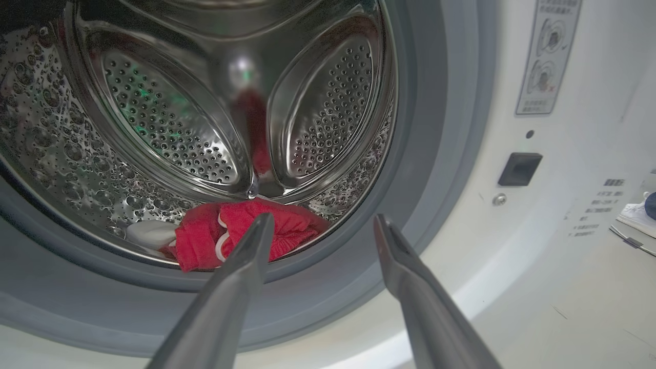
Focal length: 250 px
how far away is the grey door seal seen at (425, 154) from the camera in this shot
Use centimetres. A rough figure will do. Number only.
13

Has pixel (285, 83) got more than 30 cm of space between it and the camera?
yep

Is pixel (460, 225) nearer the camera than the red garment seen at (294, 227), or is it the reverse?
pixel (460, 225)

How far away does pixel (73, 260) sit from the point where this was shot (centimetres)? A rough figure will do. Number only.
18

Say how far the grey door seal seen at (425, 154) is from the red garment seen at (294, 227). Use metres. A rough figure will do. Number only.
0.15

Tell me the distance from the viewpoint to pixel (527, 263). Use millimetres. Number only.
166

